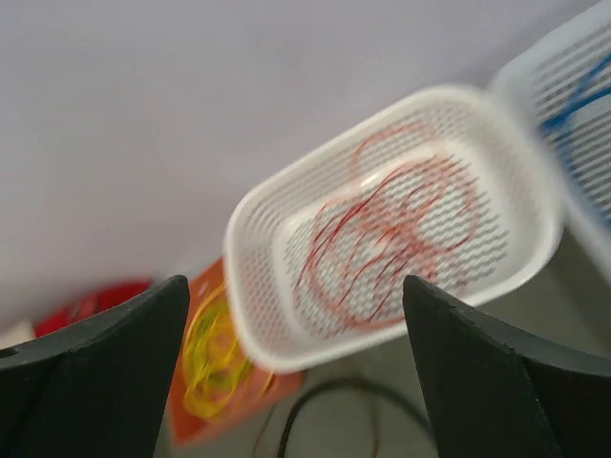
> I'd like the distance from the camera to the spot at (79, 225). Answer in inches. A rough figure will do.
19 inches
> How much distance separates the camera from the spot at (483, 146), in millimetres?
394 millimetres
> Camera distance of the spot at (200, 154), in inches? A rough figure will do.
17 inches
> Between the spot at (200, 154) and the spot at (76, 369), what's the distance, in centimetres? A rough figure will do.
39 centimetres
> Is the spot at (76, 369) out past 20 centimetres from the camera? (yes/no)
no
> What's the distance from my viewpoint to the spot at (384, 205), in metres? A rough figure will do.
0.49 metres
